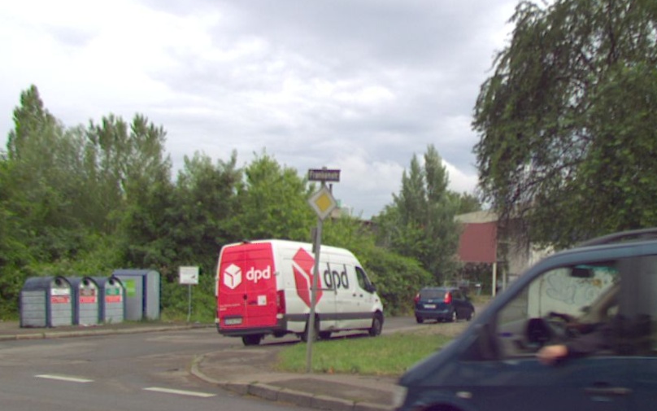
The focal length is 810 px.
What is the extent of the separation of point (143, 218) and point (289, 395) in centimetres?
2543

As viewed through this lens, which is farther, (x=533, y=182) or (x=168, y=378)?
(x=533, y=182)

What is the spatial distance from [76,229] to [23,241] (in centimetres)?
588

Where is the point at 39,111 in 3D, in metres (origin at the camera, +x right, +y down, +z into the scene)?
(-18.60, -5.78, 54.04)

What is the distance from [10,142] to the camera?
2144 inches

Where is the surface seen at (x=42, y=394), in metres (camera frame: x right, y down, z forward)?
(-4.18, 2.70, 11.90)

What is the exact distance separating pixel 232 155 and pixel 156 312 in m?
15.9

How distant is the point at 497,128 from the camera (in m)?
14.9

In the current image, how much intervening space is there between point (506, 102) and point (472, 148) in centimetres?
190

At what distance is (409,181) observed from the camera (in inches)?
2051

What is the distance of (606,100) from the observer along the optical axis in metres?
13.3

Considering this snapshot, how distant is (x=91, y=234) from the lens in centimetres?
3978

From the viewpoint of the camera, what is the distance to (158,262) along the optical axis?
34.1m

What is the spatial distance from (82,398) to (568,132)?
9.31 meters

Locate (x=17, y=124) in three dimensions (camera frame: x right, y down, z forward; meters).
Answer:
(-20.26, -5.07, 54.64)

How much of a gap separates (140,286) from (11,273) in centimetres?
703

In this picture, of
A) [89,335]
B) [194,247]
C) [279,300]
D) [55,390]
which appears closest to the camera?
[55,390]

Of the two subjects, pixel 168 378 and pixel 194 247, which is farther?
pixel 194 247

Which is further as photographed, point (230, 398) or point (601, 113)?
point (601, 113)

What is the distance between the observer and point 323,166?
13.0 m

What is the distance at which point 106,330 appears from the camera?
26.6 meters

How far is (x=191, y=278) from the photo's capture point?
95.6ft

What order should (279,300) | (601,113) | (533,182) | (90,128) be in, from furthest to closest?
(90,128), (279,300), (533,182), (601,113)
